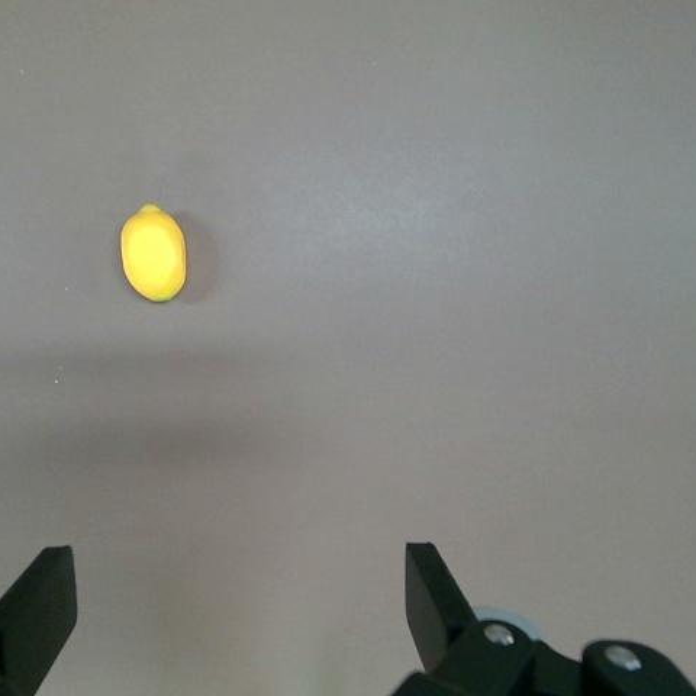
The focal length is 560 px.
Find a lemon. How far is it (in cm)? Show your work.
Position in the image: (152, 247)
Edge pixels: (152, 205), (152, 300)
Apparent span = 300 - 205 = 95 px
Real span ≈ 8.9 cm
Distance = focal length · real span / apparent span = 560 · 8.9 / 95 = 52.5 cm
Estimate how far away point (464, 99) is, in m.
0.546
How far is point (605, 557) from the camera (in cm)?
61.2
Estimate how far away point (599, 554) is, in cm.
61.1
